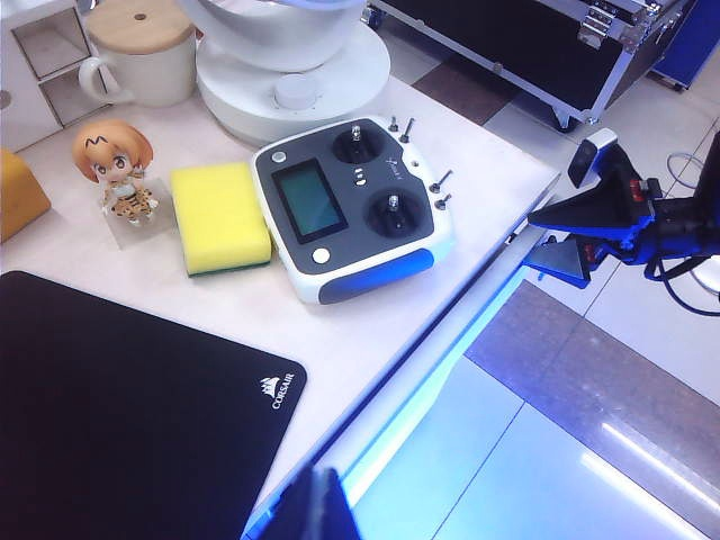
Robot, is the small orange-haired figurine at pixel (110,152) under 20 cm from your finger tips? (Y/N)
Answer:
N
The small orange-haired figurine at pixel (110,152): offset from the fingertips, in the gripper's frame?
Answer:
left 19.5 cm, then down 3.3 cm, then forward 32.7 cm
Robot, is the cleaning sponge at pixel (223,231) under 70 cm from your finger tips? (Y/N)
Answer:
Y
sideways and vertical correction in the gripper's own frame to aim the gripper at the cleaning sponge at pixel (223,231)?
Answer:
left 11.7 cm, then down 10.0 cm
